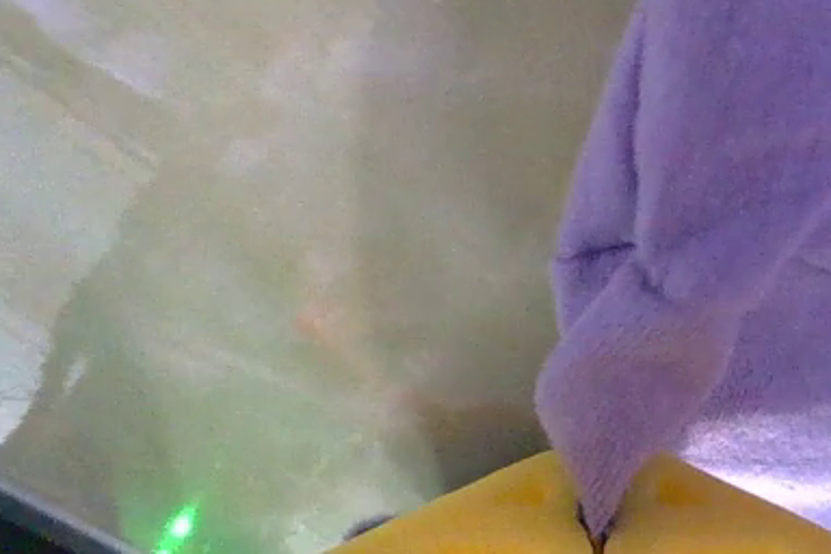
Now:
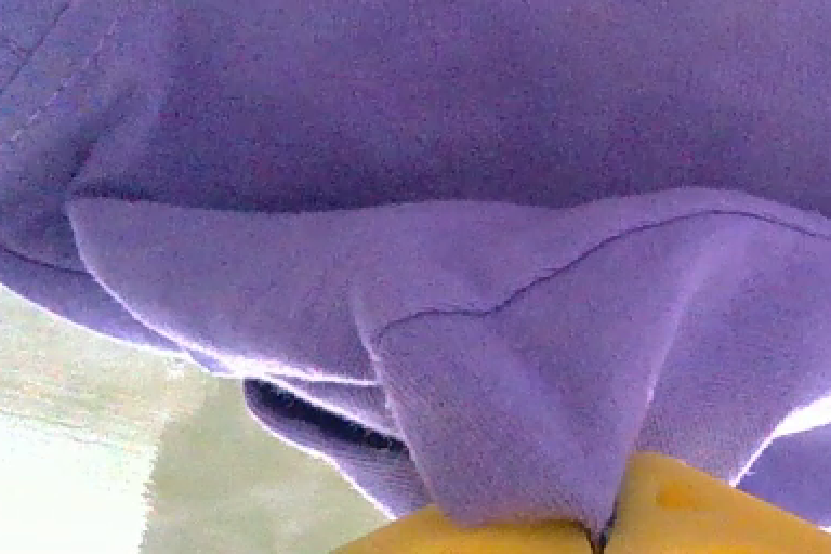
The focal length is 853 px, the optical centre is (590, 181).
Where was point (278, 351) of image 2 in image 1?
moved
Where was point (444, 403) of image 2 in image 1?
moved
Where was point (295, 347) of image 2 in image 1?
moved
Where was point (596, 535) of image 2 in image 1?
on the gripper
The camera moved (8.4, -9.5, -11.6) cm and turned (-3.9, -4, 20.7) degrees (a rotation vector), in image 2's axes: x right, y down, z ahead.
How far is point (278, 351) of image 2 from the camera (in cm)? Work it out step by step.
In image 1: it moved, so can't triangulate
Depth by eye ≈ 11.1 cm
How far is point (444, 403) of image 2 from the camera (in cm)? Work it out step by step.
In image 1: it moved, so can't triangulate
Depth by eye ≈ 8.7 cm
